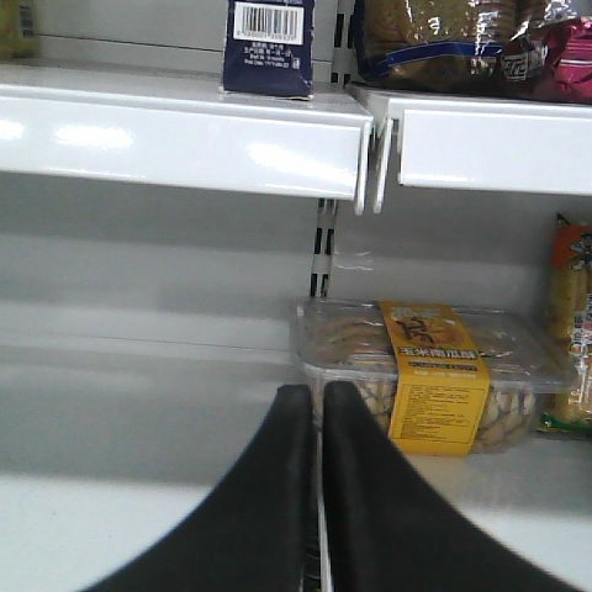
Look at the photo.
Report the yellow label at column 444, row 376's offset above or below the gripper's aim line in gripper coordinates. down by 17.7 cm
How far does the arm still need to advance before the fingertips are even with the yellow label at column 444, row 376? 32.2 cm
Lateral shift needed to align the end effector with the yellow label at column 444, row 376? right by 10.8 cm
